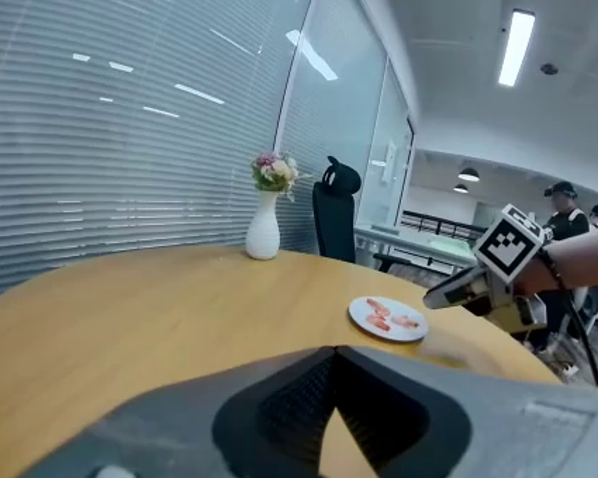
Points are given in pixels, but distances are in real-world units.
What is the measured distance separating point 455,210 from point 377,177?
8.900ft

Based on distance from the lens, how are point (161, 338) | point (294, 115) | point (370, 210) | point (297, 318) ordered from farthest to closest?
point (370, 210), point (294, 115), point (297, 318), point (161, 338)

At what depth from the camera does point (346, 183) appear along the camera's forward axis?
3.529 feet

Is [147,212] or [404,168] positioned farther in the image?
[404,168]

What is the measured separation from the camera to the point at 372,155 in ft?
5.723

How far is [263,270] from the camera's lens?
55.0cm

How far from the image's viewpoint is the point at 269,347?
27.2 cm

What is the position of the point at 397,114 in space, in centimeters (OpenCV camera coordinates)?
(111.7, -146.7, 208.8)

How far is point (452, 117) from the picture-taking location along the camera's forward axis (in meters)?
2.690

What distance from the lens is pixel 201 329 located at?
0.286 meters

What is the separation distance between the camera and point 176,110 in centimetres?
53.4

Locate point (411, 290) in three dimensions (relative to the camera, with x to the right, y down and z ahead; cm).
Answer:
(30.8, 14.5, 52.7)

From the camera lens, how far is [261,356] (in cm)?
25.5

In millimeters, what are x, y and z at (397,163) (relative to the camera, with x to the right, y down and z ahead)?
(1310, -1025, 2568)

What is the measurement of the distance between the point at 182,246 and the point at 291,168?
1.345 ft

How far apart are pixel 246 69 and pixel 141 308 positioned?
806mm

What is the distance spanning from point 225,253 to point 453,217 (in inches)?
173.02

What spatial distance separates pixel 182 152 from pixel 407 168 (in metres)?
3.477

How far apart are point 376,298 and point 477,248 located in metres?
0.256

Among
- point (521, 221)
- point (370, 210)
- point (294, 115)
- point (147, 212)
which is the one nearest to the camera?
point (521, 221)

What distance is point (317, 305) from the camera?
0.402 meters

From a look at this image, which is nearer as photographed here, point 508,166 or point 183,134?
point 183,134

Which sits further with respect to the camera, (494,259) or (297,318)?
(297,318)
